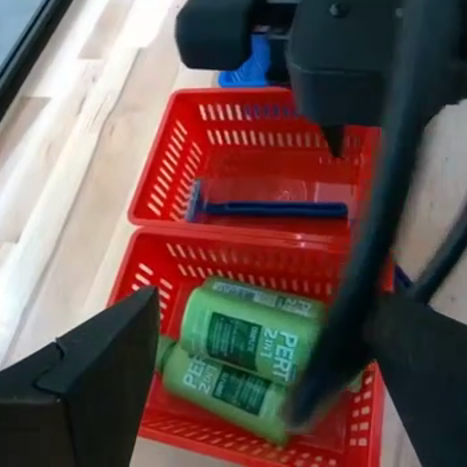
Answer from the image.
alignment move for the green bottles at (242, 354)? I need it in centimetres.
Translate 0.2 cm to the left and 8.1 cm down.
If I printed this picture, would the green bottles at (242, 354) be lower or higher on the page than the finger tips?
The green bottles at (242, 354) is lower in the picture.
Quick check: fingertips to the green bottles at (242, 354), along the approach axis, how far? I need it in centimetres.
Approximately 9.2 cm.
